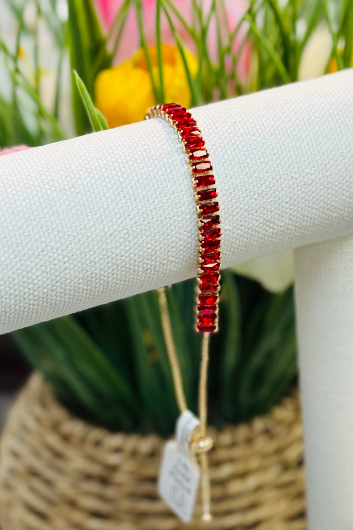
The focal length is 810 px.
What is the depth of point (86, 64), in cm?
22.9
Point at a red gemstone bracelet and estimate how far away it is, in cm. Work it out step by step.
Pixel: (203, 211)
Edges: (184, 107), (217, 328)
Size in the image = √((217 - 184)² + (328 - 107)²) = 223 px
Actual size ≈ 5.0 cm
Distance from the camera = focal length · actual size / size in the image = 810 · 5.0 / 223 = 18.2 cm
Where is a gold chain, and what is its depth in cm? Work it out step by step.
Pixel: (179, 390)
Edges: (163, 287), (210, 518)
Size in the image = √((210 - 163)² + (518 - 287)²) = 236 px
Actual size ≈ 6.8 cm
Distance from the camera = focal length · actual size / size in the image = 810 · 6.8 / 236 = 23.3 cm
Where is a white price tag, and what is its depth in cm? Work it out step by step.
Pixel: (180, 469)
Edges: (179, 518), (184, 411)
Size in the image = √((184 - 179)² + (518 - 411)²) = 107 px
Actual size ≈ 3.1 cm
Distance from the camera = focal length · actual size / size in the image = 810 · 3.1 / 107 = 23.5 cm
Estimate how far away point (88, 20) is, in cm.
22.6
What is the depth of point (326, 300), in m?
0.206
